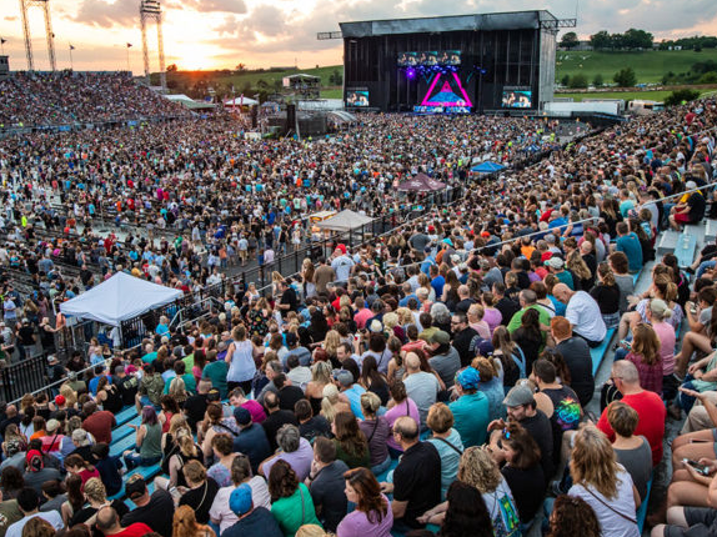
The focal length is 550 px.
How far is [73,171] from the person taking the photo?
3207cm

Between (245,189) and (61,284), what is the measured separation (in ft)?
41.2

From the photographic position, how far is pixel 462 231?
13006 mm

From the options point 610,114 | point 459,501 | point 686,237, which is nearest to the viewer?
point 459,501

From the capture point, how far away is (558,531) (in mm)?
2861

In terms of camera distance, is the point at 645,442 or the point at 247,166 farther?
the point at 247,166

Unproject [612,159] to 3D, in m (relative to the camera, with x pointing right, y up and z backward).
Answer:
(8.98, 3.88, -19.24)

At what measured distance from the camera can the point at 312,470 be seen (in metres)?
4.47

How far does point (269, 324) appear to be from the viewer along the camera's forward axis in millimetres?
10005

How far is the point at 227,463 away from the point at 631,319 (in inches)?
168

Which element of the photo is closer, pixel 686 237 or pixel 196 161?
pixel 686 237

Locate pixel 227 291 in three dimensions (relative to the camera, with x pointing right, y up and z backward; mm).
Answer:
(-3526, -611, -14757)

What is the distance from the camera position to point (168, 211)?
2401cm

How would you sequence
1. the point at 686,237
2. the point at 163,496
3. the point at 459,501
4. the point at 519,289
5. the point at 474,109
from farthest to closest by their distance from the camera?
the point at 474,109
the point at 686,237
the point at 519,289
the point at 163,496
the point at 459,501

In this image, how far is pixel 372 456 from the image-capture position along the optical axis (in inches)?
195

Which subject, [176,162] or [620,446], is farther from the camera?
[176,162]

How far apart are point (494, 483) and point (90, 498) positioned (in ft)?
10.3

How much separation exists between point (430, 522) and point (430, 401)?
1.34m

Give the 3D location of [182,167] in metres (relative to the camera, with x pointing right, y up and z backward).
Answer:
(-10.89, 6.26, -33.54)

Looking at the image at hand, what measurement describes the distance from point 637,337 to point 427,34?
64784 millimetres

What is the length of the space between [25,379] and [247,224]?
11.6 metres

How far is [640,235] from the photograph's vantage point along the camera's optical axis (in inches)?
354

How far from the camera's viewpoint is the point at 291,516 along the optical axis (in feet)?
12.9
